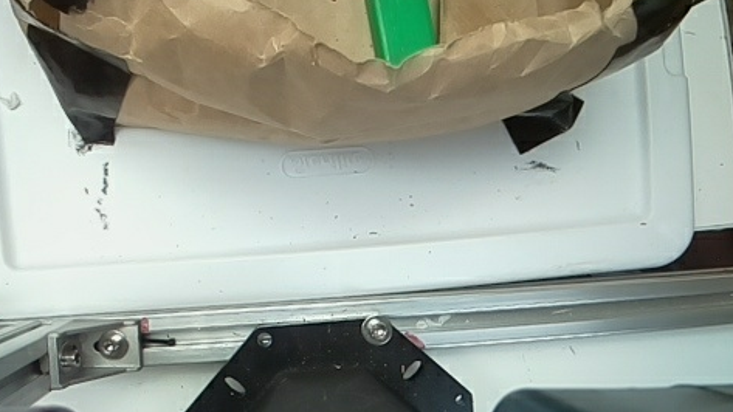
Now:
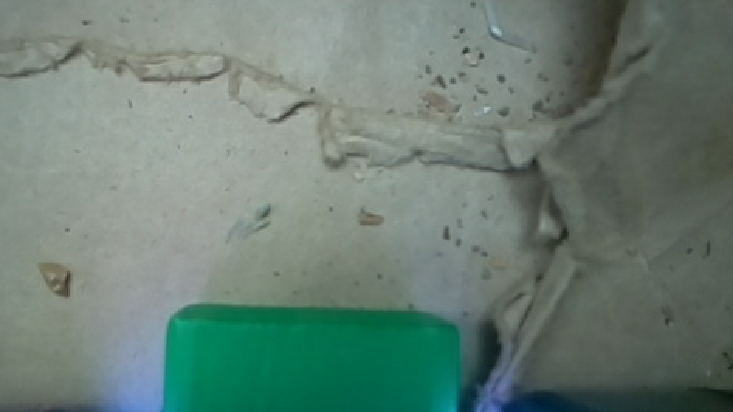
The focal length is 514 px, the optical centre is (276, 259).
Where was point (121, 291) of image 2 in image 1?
[352, 1]
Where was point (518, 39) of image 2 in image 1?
out of view
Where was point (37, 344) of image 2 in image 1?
[336, 17]
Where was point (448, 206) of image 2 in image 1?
out of view
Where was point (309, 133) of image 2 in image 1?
out of view
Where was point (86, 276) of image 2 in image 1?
out of view
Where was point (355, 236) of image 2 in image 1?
out of view
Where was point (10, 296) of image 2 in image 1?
[326, 9]
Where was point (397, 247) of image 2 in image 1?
out of view
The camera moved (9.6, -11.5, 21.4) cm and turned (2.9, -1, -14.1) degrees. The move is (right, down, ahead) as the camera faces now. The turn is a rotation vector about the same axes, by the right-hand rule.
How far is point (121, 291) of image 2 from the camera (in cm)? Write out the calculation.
In image 1: (352, 1)
Lens distortion: small
Without the rotation = (352, 1) rotated by (-2.9, 1, 14.1) degrees = (416, 58)
Parallax in x = 416 − 121 = 295 px
Pixels from centre = 416 − 276 = 140 px
Depth = (focal length × move right − pixels from centre × move ahead) / parallax = (514 × 9.6 − 140 × 21.4) / 295 = (4934.4 − 2996) / 295 = 1938.4 / 295 = 6.6 cm
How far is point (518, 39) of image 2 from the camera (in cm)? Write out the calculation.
In image 1: out of view, so can't triangulate
Depth by eye ≈ 6.0 cm
